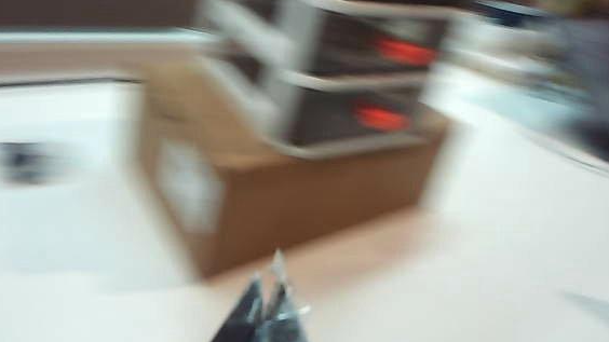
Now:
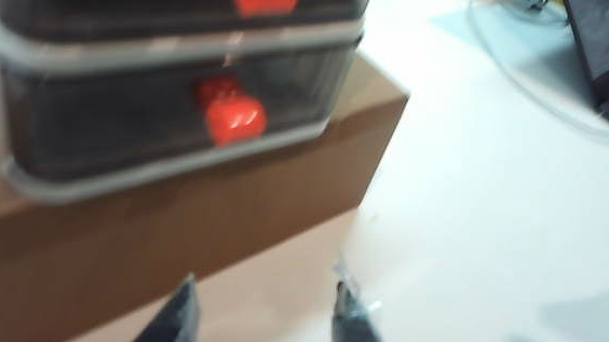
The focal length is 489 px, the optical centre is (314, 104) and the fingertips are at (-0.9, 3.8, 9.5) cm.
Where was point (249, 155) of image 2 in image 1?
[385, 149]
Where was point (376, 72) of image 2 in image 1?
[435, 112]
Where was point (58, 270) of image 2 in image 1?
[292, 201]
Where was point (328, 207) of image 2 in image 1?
[403, 198]
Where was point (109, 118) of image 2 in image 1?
[330, 116]
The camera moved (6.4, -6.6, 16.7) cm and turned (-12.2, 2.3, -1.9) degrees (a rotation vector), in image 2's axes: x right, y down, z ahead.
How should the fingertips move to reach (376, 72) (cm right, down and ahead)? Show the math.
Same point in image 1: (435, 112)
Lens distortion: small
Without the rotation = (435, 112) rotated by (12.2, -2.3, 1.9) degrees = (418, 11)
Parallax in y = 11 - 72 = -61 px
Pixels from centre = 11 - 104 = -93 px
Depth = (focal length * move down - pixels from centre * move ahead) / parallax = (489 * (-6.6) - (-93) * 16.7) / (-61) = (-3227.4 - (-1553.1)) / (-61) = -1674.3 / (-61) = 27.4 cm
Right of the camera = (x - centre x) * depth / focal length = (376 - 314) * 27.4 / 489 = 3.5 cm
Down from the camera = (y - centre y) * depth / focal length = (72 - 104) * 27.4 / 489 = -1.8 cm
Offset = (right, down, depth) - fingertips = (3.5, -1.8, 27.4) - (-0.9, 3.8, 9.5) = (4.4, -5.6, 17.9) cm
Between the fingers? no
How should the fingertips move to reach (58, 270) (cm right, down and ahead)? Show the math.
Same point in image 1: (292, 201)
Lens distortion: small
Without the rotation = (292, 201) rotated by (12.2, -2.3, 1.9) degrees = (271, 95)
Parallax in x = 271 - 58 = 213 px
Pixels from centre = 271 - 314 = -43 px
Depth = (focal length * move right - pixels from centre * move ahead) / parallax = (489 * 6.4 - (-43) * 16.7) / 213 = (3129.6 - (-718.1)) / 213 = 3847.7 / 213 = 18.1 cm
Right of the camera = (x - centre x) * depth / focal length = (58 - 314) * 18.1 / 489 = -9.5 cm
Down from the camera = (y - centre y) * depth / focal length = (270 - 104) * 18.1 / 489 = 6.1 cm
Offset = (right, down, depth) - fingertips = (-9.5, 6.1, 18.1) - (-0.9, 3.8, 9.5) = (-8.6, 2.3, 8.6) cm
Between the fingers? no
